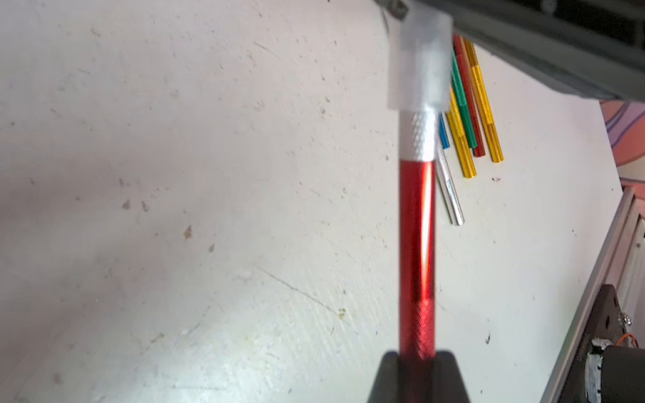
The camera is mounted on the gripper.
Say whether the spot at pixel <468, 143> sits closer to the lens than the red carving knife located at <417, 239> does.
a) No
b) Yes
a
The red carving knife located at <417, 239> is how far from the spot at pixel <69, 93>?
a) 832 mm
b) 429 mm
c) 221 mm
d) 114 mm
d
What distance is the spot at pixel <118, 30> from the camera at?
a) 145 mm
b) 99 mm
a
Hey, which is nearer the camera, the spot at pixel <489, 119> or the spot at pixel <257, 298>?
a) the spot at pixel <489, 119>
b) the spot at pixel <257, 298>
b
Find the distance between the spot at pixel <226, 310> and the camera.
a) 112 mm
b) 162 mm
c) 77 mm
b
